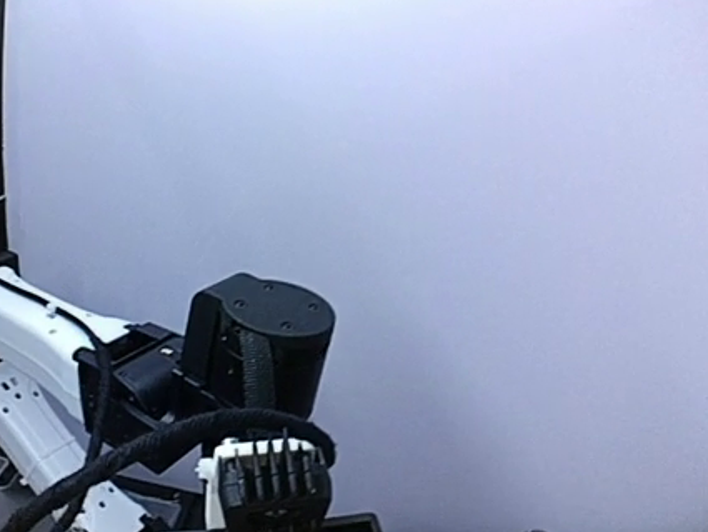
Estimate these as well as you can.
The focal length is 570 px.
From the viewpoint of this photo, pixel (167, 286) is 55.2 centimeters away.
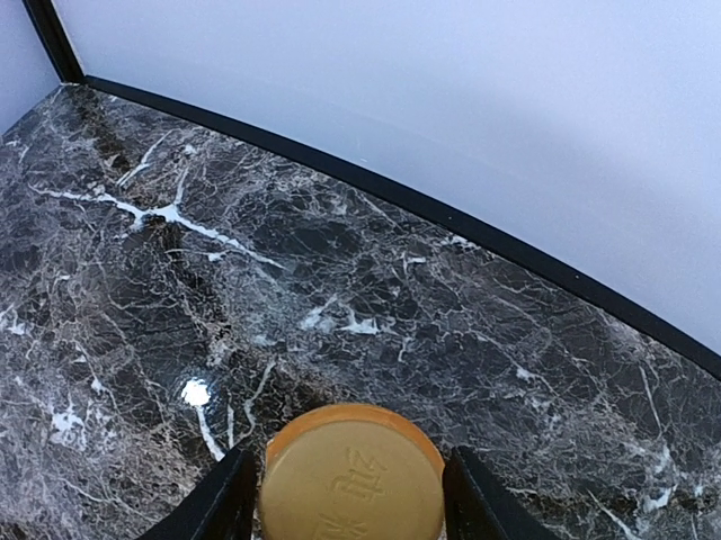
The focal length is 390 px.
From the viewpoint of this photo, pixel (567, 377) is 19.5 centimeters away.
